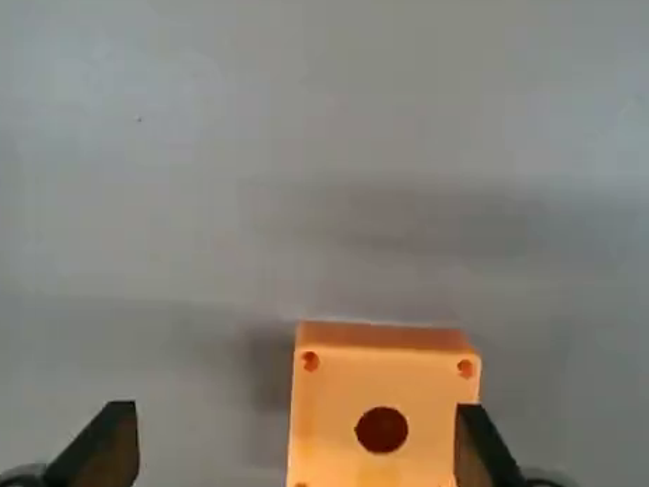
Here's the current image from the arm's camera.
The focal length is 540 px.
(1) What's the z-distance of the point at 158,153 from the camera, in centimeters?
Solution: approximately 23.3 cm
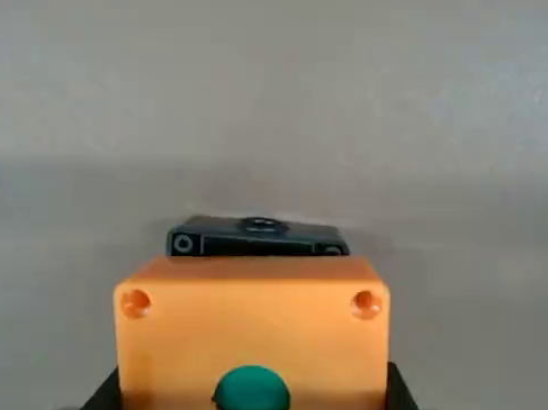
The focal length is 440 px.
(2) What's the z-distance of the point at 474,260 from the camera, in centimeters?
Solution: approximately 19.4 cm
